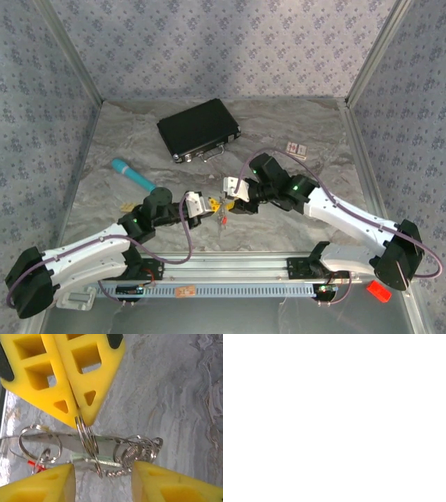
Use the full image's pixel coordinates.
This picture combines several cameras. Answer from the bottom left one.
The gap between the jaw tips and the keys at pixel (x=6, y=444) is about 20.9 cm.
